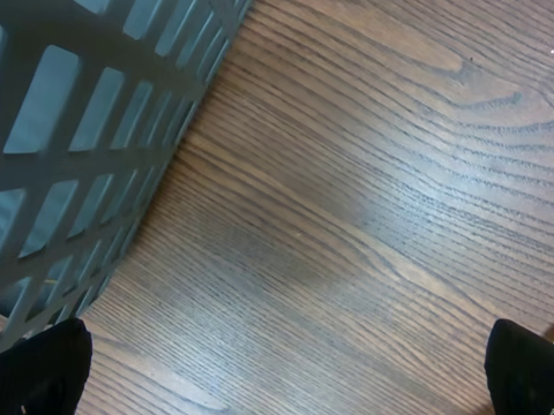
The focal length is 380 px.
Quick one: lateral offset from the jaws to the grey basket at 75,157?
Answer:
Roughly 63 millimeters left for the grey basket at 75,157.
Work out how far the grey basket at 75,157 is from the camera's viewpoint.
Answer:
Its depth is about 114 millimeters.
up or down in the picture so the gripper points at the grey basket at 75,157
Answer:
Should be up.
